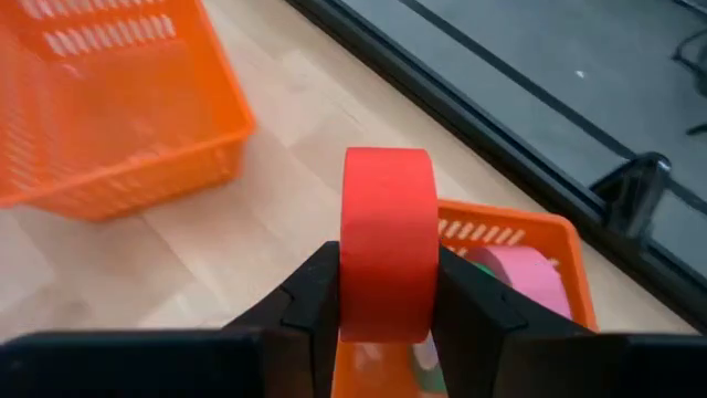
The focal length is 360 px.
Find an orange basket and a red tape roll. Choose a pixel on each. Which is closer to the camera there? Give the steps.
Orange basket: at (126, 119), depth ≈ 23.2 cm
Red tape roll: at (389, 208), depth ≈ 9.2 cm
Depths: 9.2 < 23.2
Closer: red tape roll
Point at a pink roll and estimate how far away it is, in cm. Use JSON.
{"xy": [521, 266], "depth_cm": 15.9}
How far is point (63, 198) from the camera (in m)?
0.16
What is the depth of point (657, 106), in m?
1.62
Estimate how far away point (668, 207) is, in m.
1.35
